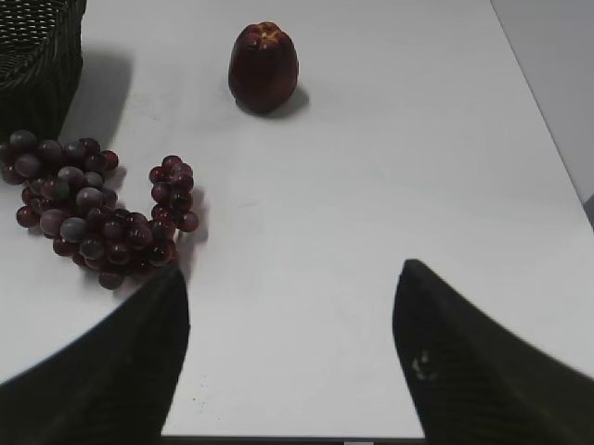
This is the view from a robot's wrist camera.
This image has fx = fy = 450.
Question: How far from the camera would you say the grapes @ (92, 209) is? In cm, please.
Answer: 36.5

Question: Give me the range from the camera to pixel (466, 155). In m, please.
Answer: 0.466

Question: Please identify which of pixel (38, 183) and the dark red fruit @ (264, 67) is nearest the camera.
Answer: pixel (38, 183)

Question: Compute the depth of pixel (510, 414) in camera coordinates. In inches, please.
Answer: 2.7

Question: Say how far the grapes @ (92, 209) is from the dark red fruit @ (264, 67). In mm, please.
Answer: 221

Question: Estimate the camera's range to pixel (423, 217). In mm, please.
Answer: 417

